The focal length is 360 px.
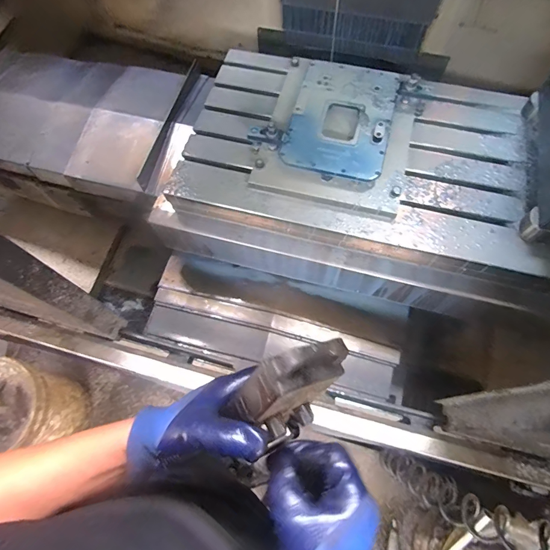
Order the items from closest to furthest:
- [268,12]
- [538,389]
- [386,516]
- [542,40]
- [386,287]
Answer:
[538,389] → [386,287] → [386,516] → [542,40] → [268,12]

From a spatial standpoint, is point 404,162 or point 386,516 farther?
point 386,516

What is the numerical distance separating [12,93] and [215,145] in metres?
0.819

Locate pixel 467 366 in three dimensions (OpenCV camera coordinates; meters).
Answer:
(0.689, 0.326, 1.297)

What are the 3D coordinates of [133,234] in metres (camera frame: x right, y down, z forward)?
(-0.611, -0.176, 1.570)

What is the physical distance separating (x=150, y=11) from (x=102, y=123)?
0.866 m

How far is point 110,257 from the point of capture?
4.977 ft

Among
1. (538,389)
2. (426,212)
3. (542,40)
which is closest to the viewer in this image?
(538,389)

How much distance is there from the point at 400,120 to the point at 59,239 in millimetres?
1305

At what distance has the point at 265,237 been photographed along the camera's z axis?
102.0cm

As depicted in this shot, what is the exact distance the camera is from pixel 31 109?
1244 millimetres

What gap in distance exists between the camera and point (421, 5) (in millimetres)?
1313

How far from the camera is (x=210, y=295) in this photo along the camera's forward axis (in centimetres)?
122.1

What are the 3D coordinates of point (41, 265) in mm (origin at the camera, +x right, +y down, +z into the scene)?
(-405, -17, 629)

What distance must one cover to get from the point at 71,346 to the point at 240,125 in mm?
765

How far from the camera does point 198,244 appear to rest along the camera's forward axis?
1095mm

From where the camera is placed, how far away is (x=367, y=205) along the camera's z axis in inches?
36.08

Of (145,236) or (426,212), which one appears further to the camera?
(145,236)

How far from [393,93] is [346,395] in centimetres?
82.0

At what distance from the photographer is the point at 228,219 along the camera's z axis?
3.317 feet

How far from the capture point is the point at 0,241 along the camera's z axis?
21.43 inches

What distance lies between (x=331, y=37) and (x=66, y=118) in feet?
3.523

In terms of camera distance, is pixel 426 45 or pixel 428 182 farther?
pixel 426 45
